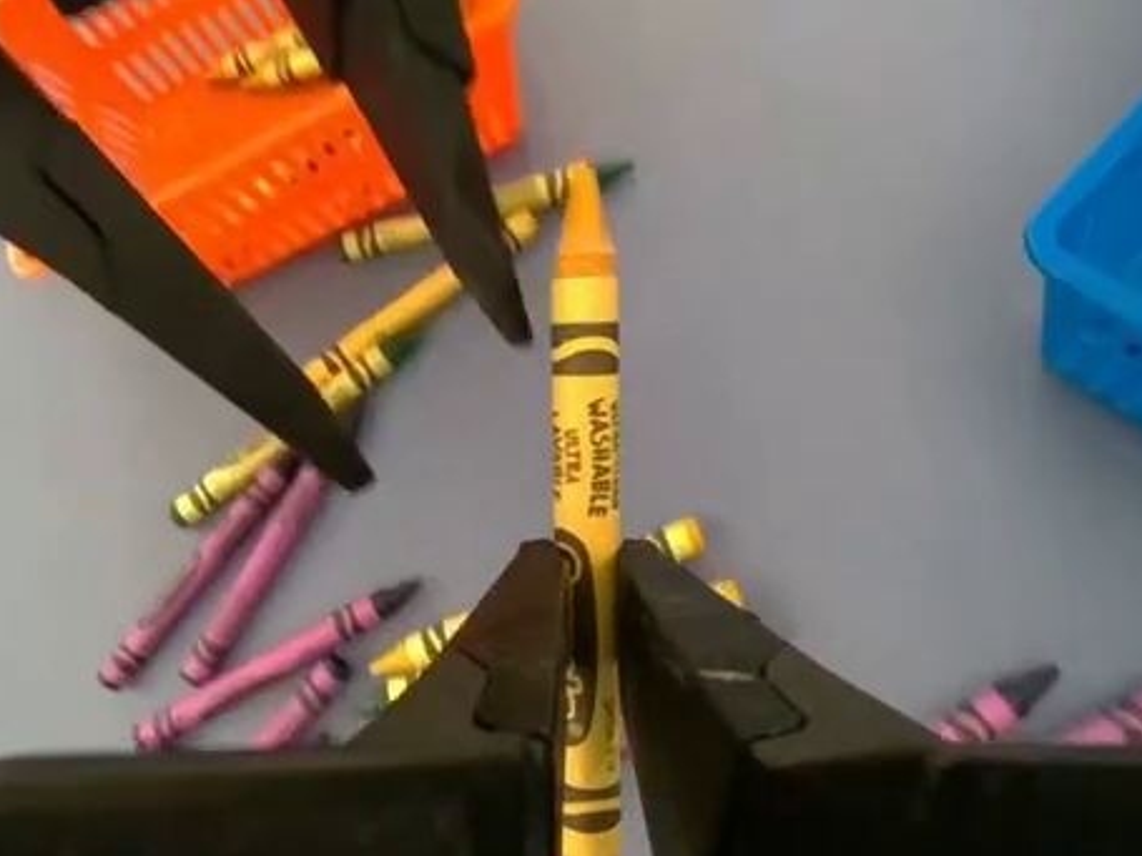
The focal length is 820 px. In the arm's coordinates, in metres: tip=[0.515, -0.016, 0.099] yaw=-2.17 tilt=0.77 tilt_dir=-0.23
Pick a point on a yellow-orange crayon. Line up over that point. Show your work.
Yellow-orange crayon: pixel (581, 375)
Going straight down, the gripper lands at: (692, 653)
Offset right in the picture ≈ 0.004 m
Offset up in the picture ≈ 0.022 m
Picture right, in the arm's axes = (cos(yaw), sin(yaw)) = (cos(-2.17), sin(-2.17)) = (-0.564, -0.826)
Picture up, in the arm's axes = (-sin(yaw), cos(yaw)) = (0.826, -0.564)
Move = offset right × picture right + offset up × picture up = 0.004 × (-0.564, -0.826) + 0.022 × (0.826, -0.564) = (0.016, -0.016) m
Goal = tip + move = (0.515, -0.016) + (0.016, -0.016) = (0.531, -0.032) m
Distance to move = √(0.016² + (-0.016)²) = 0.023 m
Lined up before the move (within 0.02 m)? 0.023 ≥ 0.02, so no
